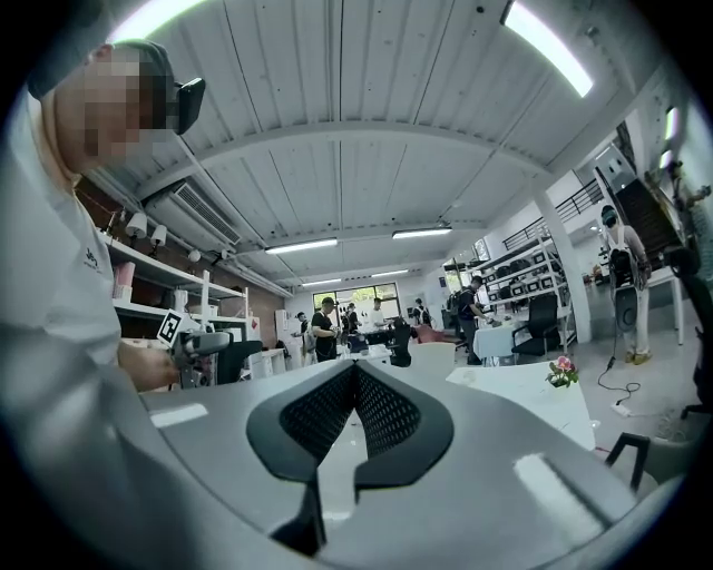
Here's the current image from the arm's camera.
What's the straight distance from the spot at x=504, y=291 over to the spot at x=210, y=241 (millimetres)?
approximately 5611 mm
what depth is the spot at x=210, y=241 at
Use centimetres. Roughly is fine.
approximately 222 cm
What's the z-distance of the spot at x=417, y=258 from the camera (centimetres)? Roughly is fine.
approximately 488 cm
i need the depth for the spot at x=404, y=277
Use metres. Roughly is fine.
approximately 5.31 m
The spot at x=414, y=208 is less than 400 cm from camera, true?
yes
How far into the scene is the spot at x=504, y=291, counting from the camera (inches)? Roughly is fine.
approximately 112 in
